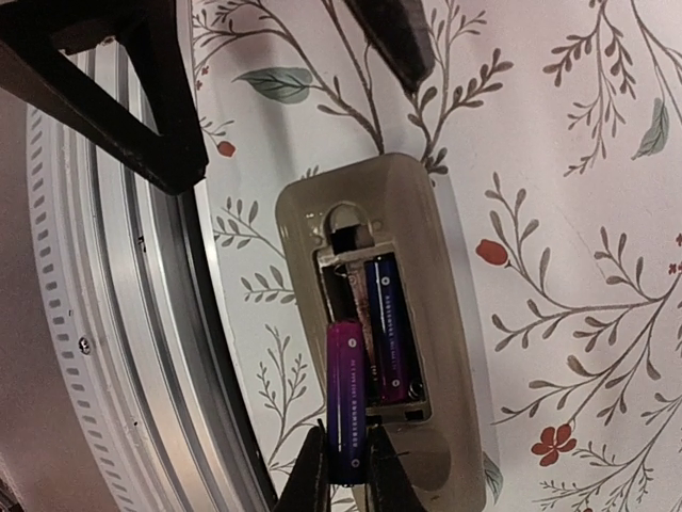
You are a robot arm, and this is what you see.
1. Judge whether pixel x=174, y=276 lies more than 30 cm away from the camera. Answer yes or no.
no
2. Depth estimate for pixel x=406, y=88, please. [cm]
11.2 cm
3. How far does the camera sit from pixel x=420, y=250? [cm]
9.8 cm
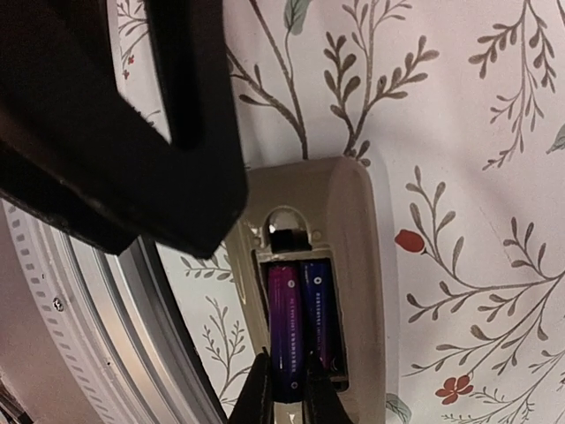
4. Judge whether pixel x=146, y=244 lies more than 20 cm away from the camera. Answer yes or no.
no
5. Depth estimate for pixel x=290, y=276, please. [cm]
8.6 cm
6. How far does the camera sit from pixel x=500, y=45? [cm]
7.2 cm
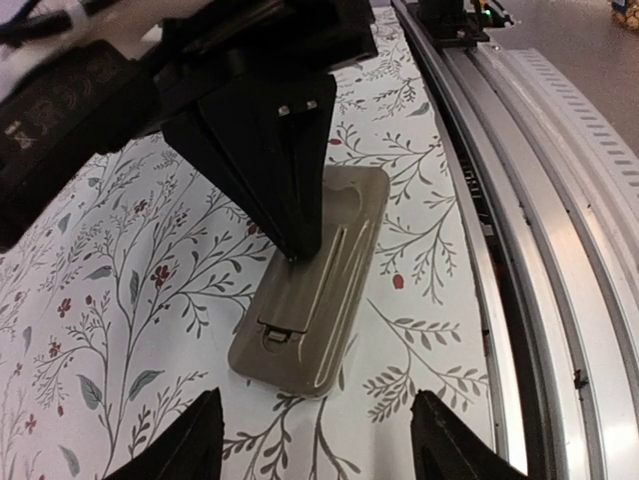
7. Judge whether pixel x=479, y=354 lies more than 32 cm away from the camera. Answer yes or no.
no
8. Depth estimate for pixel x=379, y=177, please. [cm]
18.1 cm
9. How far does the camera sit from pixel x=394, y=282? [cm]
16.3 cm
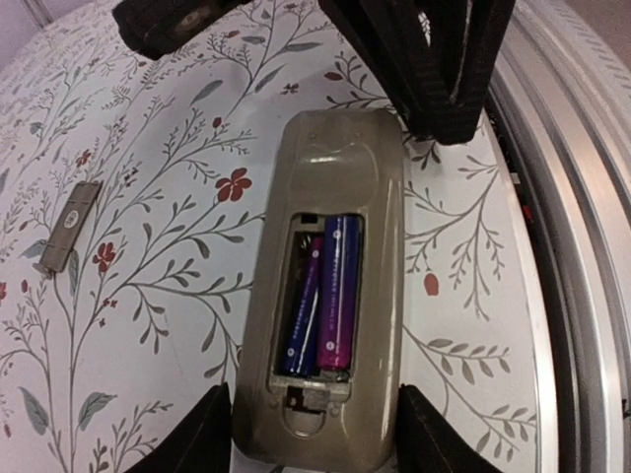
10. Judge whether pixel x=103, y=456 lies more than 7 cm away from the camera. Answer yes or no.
yes
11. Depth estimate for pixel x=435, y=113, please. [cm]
11.3 cm
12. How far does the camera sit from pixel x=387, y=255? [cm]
9.9 cm
